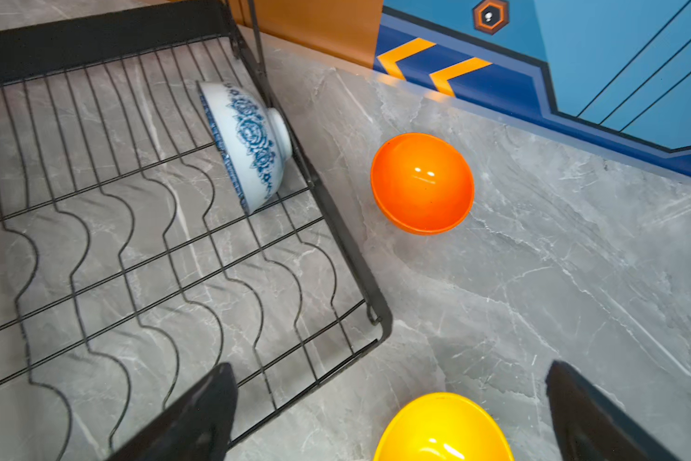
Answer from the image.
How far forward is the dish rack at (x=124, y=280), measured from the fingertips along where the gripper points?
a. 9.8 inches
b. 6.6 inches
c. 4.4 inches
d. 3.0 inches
b
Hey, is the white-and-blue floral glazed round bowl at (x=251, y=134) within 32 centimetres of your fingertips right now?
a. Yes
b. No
a
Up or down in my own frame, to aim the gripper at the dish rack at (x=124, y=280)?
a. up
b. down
b
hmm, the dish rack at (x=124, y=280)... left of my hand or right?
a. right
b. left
b
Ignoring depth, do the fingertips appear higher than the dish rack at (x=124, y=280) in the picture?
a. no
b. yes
a
